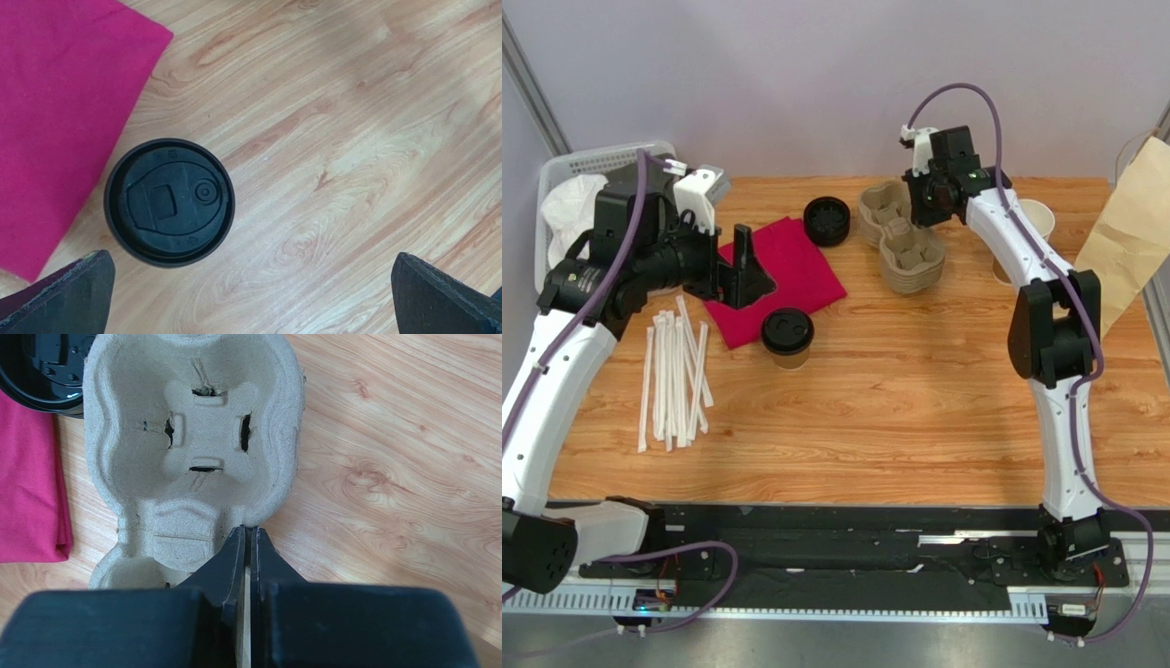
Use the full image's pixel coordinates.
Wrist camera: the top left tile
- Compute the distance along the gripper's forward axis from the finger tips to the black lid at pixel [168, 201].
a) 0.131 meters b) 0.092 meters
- a)
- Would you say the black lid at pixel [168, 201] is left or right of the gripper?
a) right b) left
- b)
